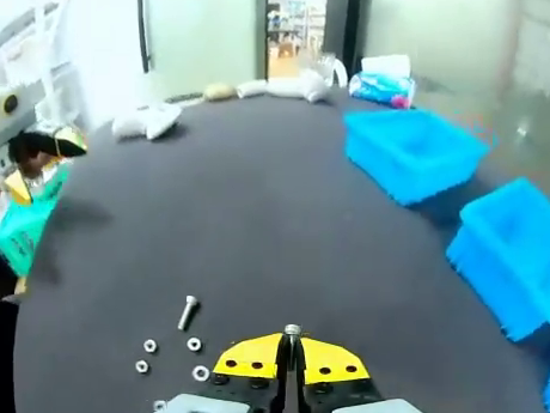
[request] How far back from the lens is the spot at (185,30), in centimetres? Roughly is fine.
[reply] 118 centimetres
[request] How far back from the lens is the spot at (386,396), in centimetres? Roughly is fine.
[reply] 11 centimetres
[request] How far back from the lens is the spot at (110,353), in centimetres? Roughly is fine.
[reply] 13 centimetres
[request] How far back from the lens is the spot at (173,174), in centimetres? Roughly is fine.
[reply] 28 centimetres
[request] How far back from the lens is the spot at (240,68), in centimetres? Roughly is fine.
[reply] 143 centimetres
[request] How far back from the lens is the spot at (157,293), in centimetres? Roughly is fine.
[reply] 17 centimetres
